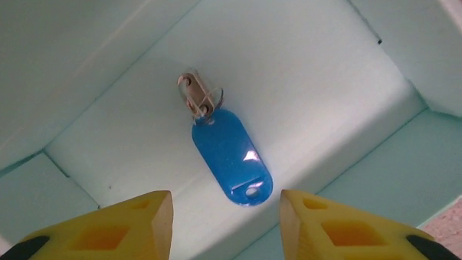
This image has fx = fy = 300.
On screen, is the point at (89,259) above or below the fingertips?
The point at (89,259) appears below the fingertips in the image.
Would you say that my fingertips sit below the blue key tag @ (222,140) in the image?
Yes.
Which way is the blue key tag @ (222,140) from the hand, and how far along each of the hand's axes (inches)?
It's 0.0 in left, 0.0 in up and 1.4 in forward.
